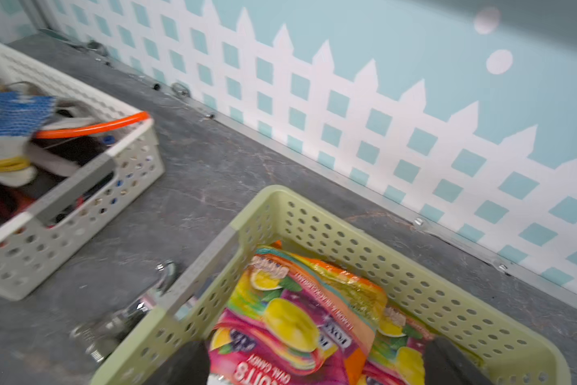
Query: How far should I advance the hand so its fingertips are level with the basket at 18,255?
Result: approx. 13.5 cm
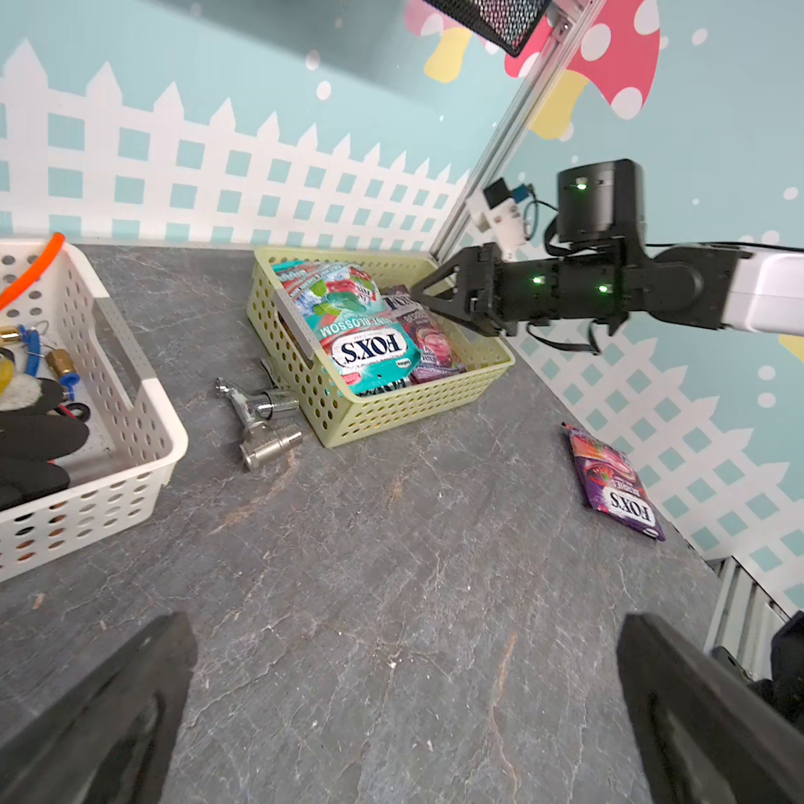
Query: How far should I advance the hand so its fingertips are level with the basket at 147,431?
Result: approx. 20.3 cm
